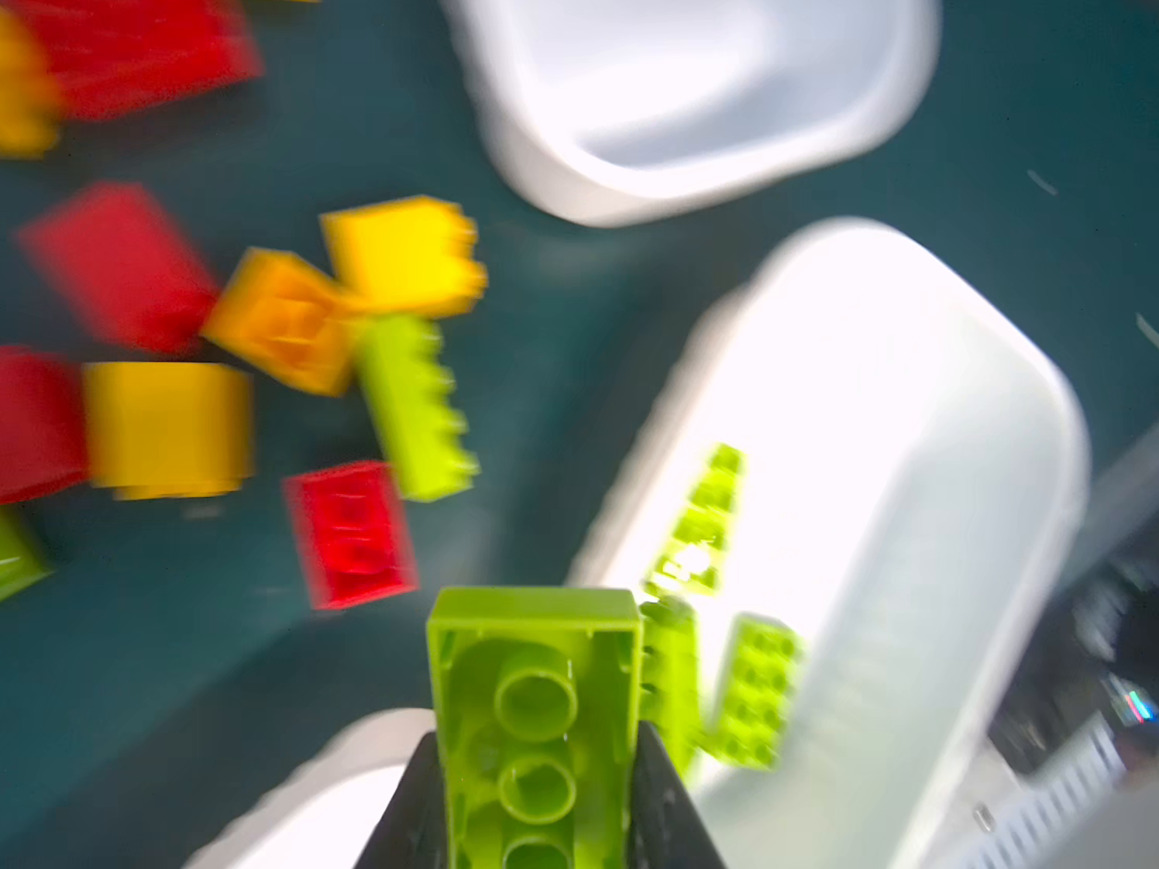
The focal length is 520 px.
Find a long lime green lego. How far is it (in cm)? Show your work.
Position in the image: (536, 654)
Edge pixels: (437, 728), (636, 728)
Apparent size = 636 - 437 = 199 px
Physical size ≈ 3.0 cm
Depth = focal length * physical size / apparent size = 520 * 3.0 / 199 = 7.8 cm
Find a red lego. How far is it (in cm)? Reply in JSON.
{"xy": [345, 503], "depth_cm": 19.6}
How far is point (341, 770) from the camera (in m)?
0.186
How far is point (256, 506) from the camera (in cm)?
20.9
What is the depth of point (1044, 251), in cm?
28.5
